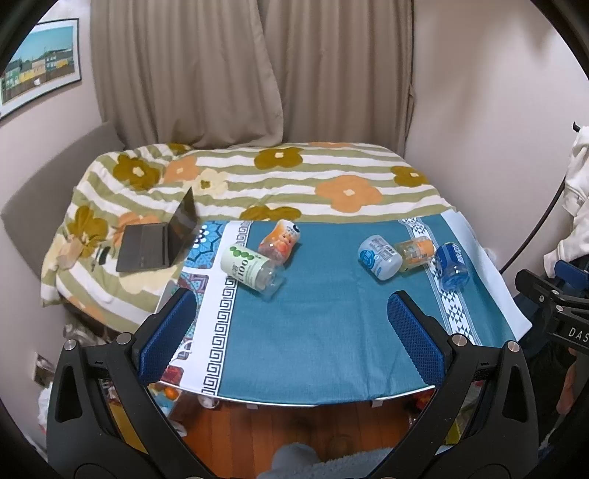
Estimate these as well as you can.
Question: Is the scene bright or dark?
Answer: bright, evenly lit

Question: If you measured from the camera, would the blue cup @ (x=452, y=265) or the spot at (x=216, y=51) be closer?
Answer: The blue cup @ (x=452, y=265).

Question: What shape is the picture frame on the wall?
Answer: rectangular

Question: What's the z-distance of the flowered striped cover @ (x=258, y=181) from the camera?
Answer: 105.5 centimeters.

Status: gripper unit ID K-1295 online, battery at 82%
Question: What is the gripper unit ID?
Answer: K-1295

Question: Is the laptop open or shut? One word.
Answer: open

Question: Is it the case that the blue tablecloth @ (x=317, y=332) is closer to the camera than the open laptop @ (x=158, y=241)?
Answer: Yes.

